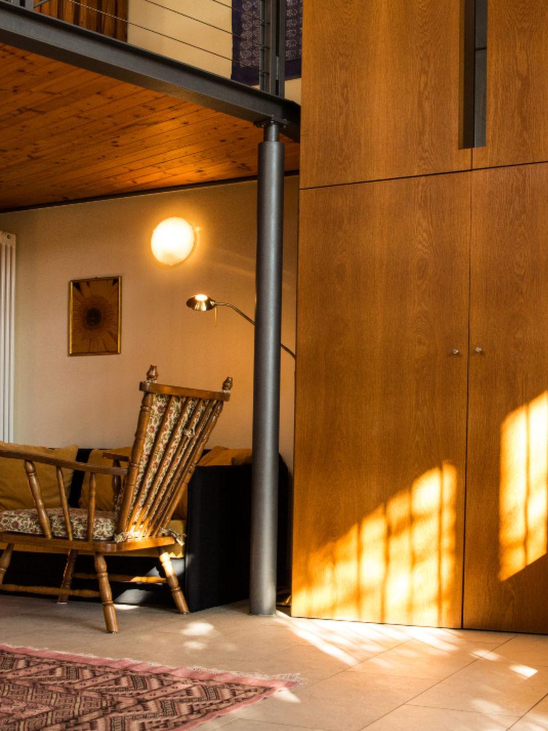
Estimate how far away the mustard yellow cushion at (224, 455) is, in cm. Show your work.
Edge pixels: (201, 456), (251, 455)
True span ≈ 25.3 cm
Span in pixels = √((251 − 201)² + (456 − 455)²) = 50 px
Focal length ≈ 1120 px
Depth = focal length × true span / span in pixels = 1120 × 25.3 / 50 = 566.7 cm
